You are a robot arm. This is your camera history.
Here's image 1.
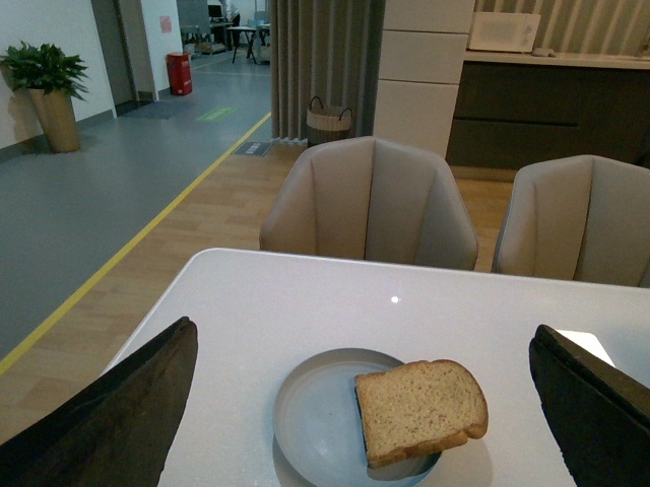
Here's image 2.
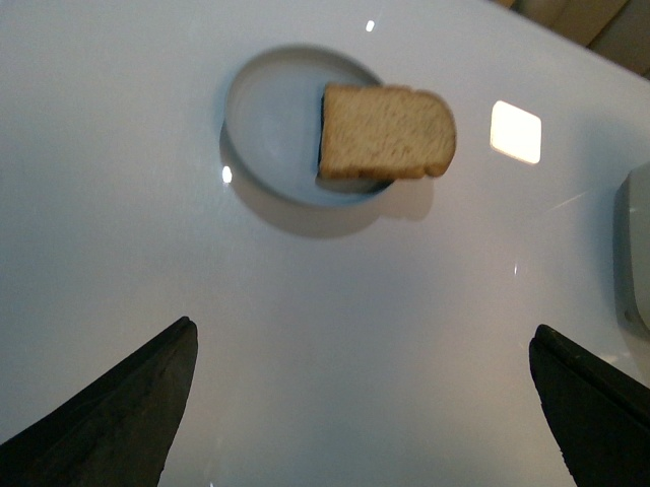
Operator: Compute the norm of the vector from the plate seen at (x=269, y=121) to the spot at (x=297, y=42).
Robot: 0.130 metres.
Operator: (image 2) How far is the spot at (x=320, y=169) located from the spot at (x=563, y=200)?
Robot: 0.331 metres.
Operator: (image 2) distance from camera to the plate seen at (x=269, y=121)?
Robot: 0.420 metres.
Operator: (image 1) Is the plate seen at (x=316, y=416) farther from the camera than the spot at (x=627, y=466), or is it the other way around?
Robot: The plate seen at (x=316, y=416).
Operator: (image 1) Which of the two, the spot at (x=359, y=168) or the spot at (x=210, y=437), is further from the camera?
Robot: The spot at (x=359, y=168).
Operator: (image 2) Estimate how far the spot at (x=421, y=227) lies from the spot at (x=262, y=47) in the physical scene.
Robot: 0.273 metres.
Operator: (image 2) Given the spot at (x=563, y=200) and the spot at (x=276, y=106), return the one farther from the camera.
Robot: The spot at (x=563, y=200).
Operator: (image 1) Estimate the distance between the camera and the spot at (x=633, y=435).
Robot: 0.070 metres.
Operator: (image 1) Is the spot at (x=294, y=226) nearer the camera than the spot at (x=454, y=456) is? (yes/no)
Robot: No.
